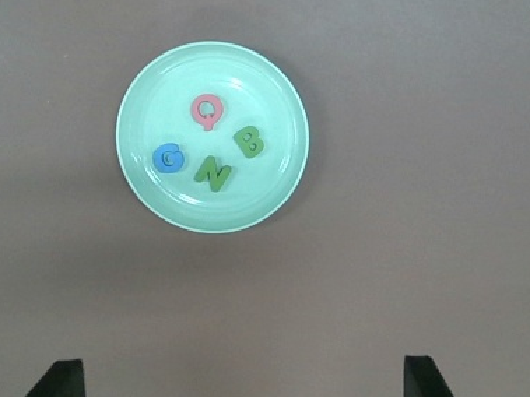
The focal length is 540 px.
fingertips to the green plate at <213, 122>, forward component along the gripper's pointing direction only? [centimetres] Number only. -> 42.0
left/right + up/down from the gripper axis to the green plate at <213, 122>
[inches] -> 2.2 left / 2.4 up
